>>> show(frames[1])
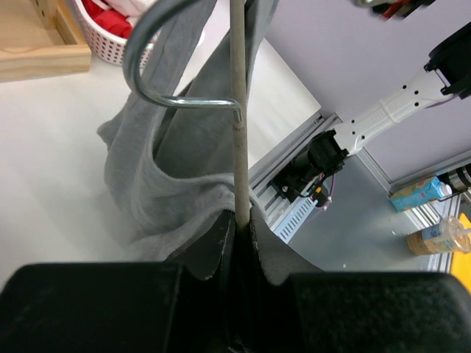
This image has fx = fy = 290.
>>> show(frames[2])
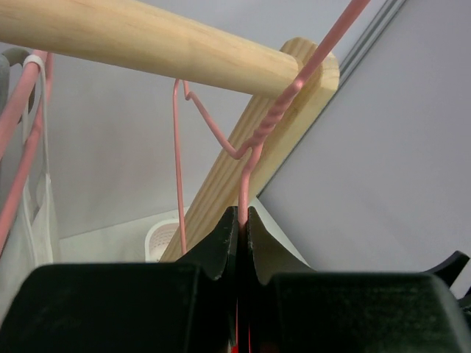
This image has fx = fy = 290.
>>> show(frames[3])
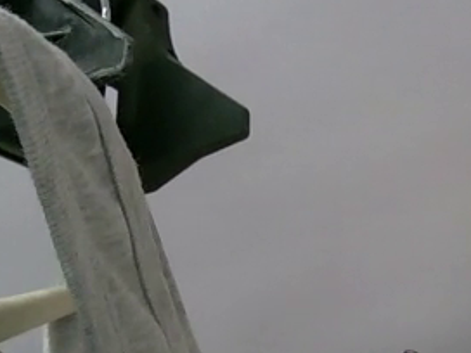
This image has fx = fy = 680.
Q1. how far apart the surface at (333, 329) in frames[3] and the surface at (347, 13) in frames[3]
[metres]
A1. 0.334 m

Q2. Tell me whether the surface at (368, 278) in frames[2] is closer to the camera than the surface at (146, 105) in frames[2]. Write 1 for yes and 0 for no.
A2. 1

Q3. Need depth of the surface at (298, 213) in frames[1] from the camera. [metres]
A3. 0.644 m

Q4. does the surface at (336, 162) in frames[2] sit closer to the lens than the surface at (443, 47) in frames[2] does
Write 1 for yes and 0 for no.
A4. 0

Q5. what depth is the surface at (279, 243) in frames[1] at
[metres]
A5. 0.094 m

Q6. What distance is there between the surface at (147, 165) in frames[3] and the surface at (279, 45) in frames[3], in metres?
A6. 0.403 m

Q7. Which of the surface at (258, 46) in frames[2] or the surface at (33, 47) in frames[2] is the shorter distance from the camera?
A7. The surface at (33, 47) in frames[2]

